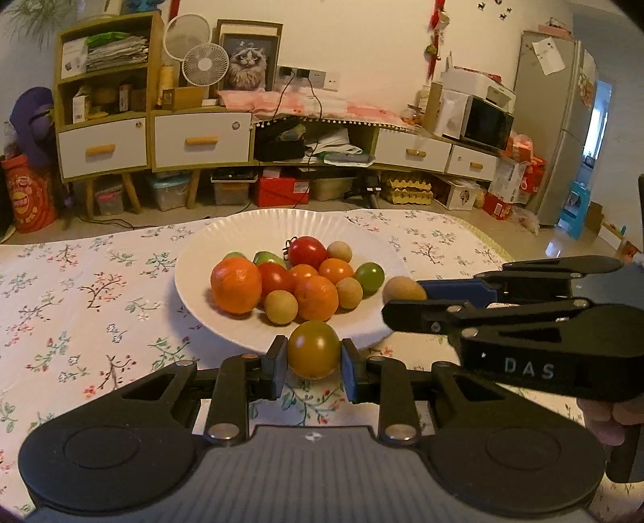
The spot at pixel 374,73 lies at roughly 124.6cm from the camera.
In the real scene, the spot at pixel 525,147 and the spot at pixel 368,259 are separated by 177.4cm, point to point.
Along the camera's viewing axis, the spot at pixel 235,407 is 7.0cm out.
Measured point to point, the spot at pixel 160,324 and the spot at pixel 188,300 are 4.9cm apart.
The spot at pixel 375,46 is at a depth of 115.1cm.
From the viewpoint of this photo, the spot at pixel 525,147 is 134.6cm away.
